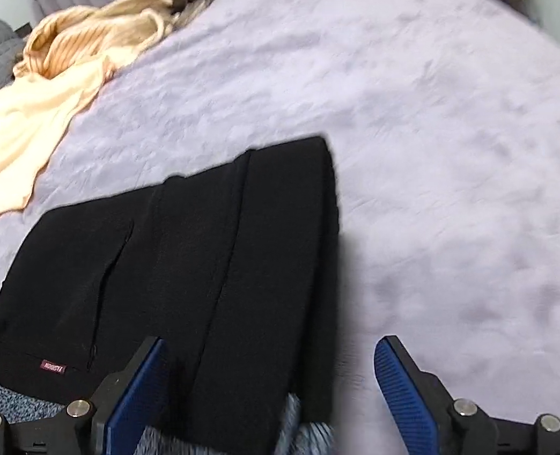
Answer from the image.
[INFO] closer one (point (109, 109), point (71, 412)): point (71, 412)
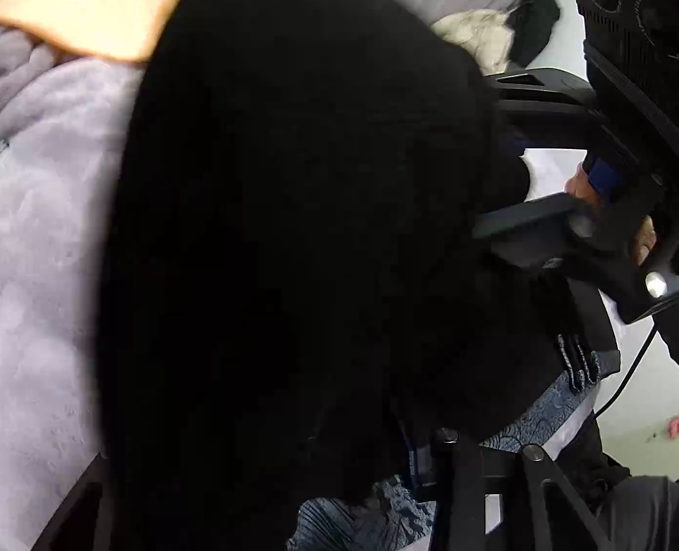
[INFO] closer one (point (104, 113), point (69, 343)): point (69, 343)
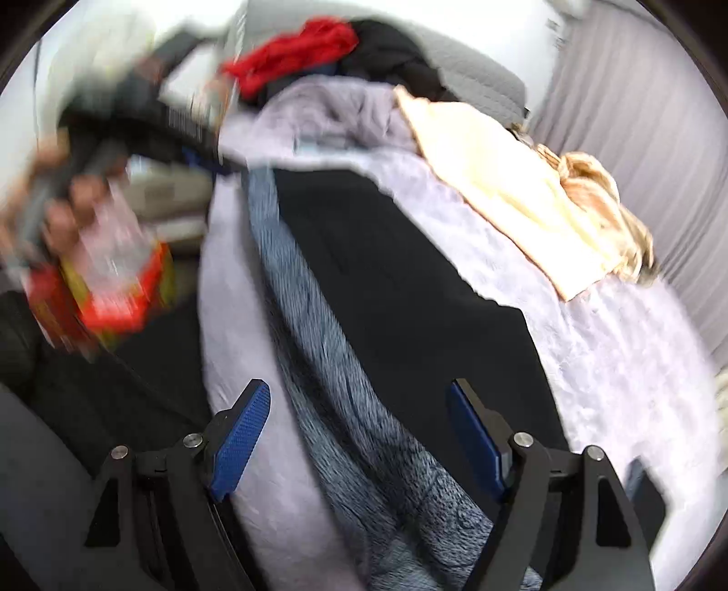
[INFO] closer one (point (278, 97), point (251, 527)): point (251, 527)
